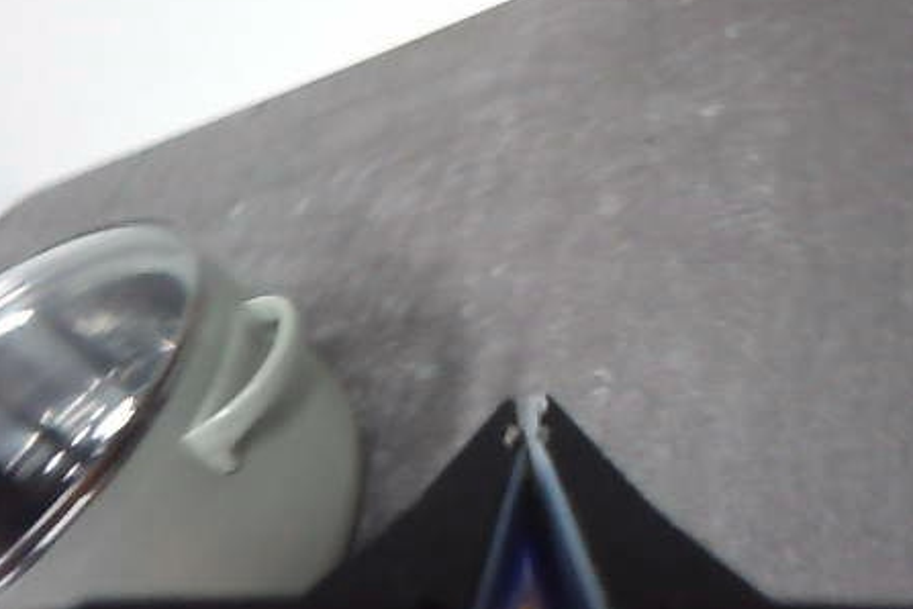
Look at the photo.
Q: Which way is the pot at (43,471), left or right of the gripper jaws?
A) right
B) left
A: B
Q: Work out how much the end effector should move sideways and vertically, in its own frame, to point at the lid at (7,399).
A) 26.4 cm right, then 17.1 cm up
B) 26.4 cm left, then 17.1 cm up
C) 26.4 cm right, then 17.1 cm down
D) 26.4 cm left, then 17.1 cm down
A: D
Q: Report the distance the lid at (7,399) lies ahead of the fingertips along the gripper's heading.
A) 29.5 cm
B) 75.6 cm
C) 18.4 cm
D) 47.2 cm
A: A
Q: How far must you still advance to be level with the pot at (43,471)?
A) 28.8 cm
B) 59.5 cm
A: A
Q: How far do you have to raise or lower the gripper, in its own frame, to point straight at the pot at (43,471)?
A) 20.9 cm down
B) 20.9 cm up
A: A
